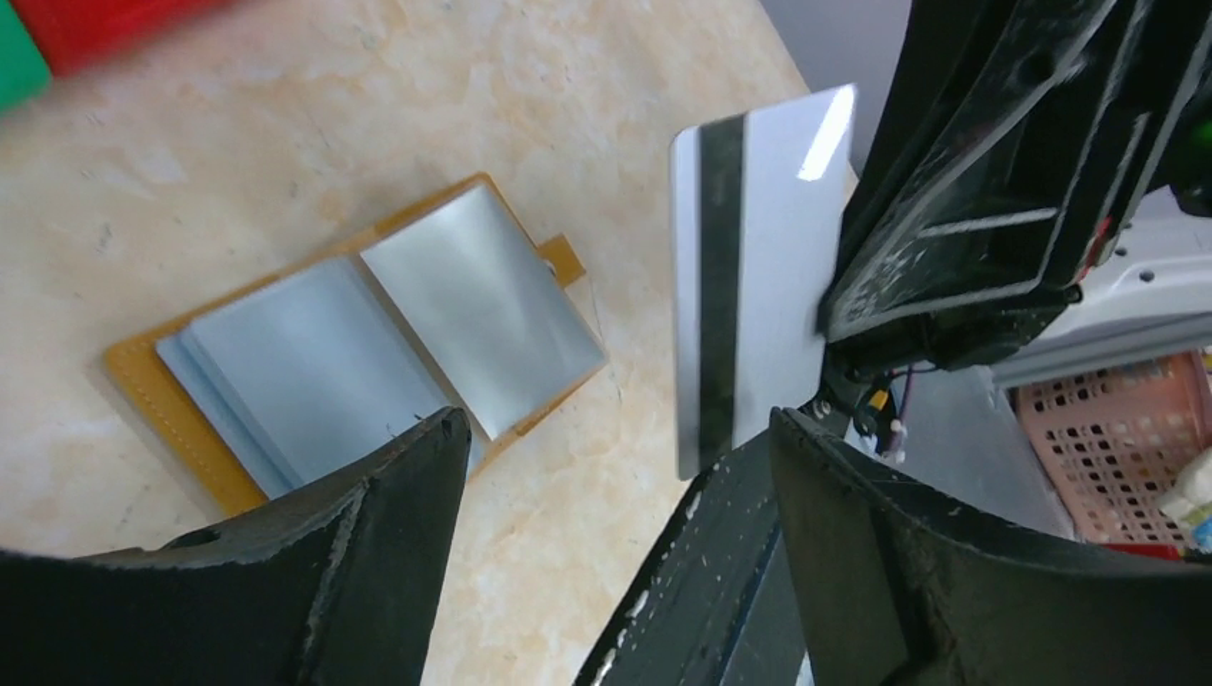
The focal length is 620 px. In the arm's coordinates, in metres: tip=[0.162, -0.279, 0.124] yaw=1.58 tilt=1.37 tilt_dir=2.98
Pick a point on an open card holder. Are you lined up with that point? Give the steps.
Open card holder: pixel (356, 343)
Where the gripper would land if lowered vertically: (416, 495)
Error right in the image ≈ -0.036 m
Error up in the image ≈ 0.046 m
Image right, in the arm's axes = (cos(yaw), sin(yaw)) = (cos(1.58), sin(1.58)) = (-0.009, 1.000)
Image up, in the arm's axes = (-sin(yaw), cos(yaw)) = (-1.000, -0.009)
Move = error right × image right + error up × image up = -0.036 × (-0.009, 1.000) + 0.046 × (-1.000, -0.009) = (-0.046, -0.036) m
Goal = tip + move = (0.162, -0.279) + (-0.046, -0.036) = (0.116, -0.315) m
Length of the move = √((-0.046)² + (-0.036)²) = 0.058 m
Lined up (within 0.02 m)? 0.058 ≥ 0.02, so no
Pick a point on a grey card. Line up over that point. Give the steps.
Grey card: pixel (749, 272)
Where the gripper would land if lowered vertically: (416, 495)
Error right in the image ≈ 0.005 m
Error up in the image ≈ 0.026 m
Image right, in the arm's axes = (cos(yaw), sin(yaw)) = (cos(1.58), sin(1.58)) = (-0.009, 1.000)
Image up, in the arm's axes = (-sin(yaw), cos(yaw)) = (-1.000, -0.009)
Move = error right × image right + error up × image up = 0.005 × (-0.009, 1.000) + 0.026 × (-1.000, -0.009) = (-0.026, 0.005) m
Goal = tip + move = (0.162, -0.279) + (-0.026, 0.005) = (0.136, -0.274) m
Length of the move = √((-0.026)² + 0.005²) = 0.026 m
Lined up already (within 0.02 m)? 0.026 ≥ 0.02, so no
